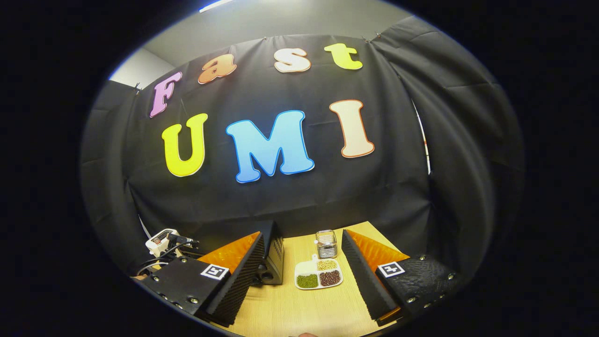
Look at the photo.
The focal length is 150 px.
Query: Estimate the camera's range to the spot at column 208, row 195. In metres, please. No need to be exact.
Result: About 0.60 metres.
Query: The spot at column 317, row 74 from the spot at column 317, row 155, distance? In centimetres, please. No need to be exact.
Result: About 45 centimetres.
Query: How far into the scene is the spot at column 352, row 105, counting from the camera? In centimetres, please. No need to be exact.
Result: About 59 centimetres.
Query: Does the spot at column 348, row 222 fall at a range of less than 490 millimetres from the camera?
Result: No.
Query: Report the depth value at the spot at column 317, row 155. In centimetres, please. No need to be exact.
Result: About 61 centimetres.
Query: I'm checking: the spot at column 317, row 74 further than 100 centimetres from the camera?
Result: No.
